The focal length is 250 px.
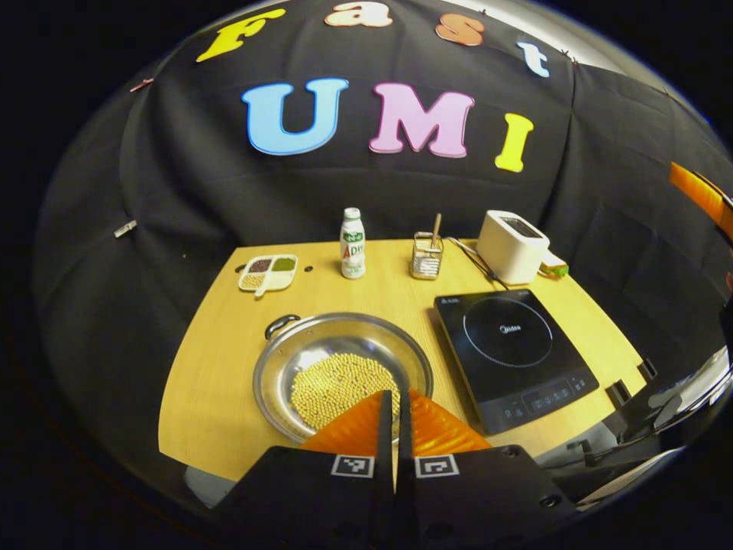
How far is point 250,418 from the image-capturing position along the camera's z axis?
0.31 metres

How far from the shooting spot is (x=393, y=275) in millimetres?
668

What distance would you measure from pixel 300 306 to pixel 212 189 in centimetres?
54.9

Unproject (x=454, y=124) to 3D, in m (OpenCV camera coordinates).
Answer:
(0.281, -0.588, 0.644)

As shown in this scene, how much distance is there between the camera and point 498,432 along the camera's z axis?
0.24 meters

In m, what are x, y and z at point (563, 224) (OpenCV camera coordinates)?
(0.944, -0.288, 0.883)

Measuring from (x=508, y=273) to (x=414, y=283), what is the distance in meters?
0.27

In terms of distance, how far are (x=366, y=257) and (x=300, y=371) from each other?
1.543 feet

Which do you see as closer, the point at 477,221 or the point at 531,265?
the point at 531,265

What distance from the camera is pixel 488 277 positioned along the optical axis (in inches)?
25.40

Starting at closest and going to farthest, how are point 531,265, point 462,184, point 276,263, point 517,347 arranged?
point 517,347, point 531,265, point 276,263, point 462,184

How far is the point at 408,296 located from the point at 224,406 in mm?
500

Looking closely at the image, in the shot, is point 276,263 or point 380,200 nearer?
point 276,263

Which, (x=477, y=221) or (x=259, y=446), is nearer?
(x=259, y=446)

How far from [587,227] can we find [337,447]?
4.487 ft

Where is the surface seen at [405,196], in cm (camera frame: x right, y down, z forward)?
(13.4, -31.5, 81.6)

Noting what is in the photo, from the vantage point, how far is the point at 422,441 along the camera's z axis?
0.08 m

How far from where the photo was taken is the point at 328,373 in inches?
14.85

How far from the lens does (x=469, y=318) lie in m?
0.45

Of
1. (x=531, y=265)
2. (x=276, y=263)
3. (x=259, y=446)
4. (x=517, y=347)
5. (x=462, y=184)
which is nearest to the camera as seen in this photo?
(x=259, y=446)

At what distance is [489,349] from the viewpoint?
14.73 inches

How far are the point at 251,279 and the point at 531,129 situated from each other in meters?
1.18

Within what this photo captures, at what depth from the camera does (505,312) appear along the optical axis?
447 millimetres
